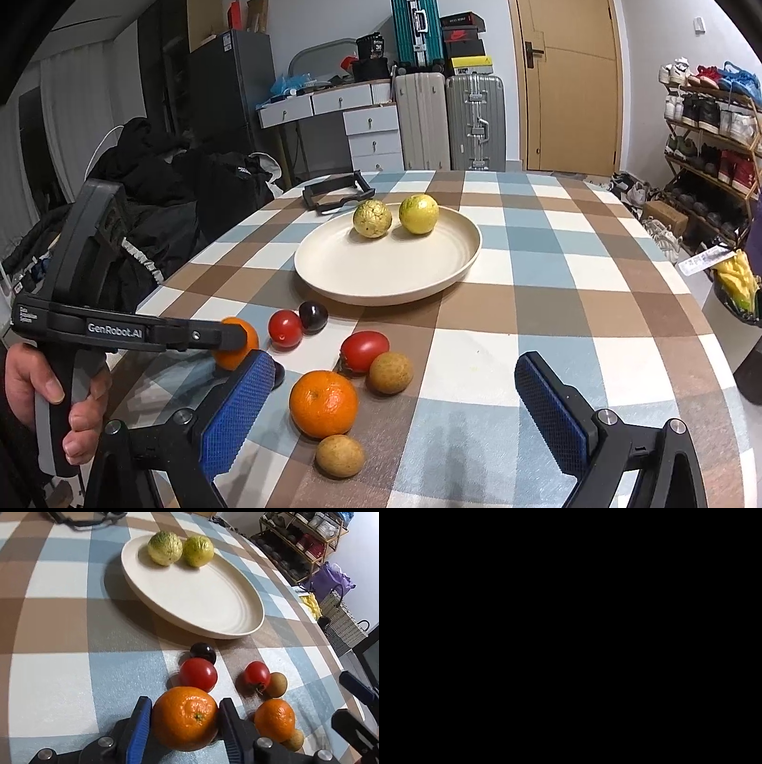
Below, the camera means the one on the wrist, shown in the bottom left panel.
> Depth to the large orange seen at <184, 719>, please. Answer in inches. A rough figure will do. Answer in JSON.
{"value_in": 4}
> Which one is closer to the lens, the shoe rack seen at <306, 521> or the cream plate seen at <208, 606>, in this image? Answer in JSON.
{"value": "cream plate"}
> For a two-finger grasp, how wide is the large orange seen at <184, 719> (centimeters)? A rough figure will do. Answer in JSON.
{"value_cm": 4}
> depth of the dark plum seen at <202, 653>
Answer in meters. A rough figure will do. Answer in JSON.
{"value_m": 0.18}
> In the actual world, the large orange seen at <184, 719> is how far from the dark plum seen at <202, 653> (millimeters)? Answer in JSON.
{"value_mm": 81}
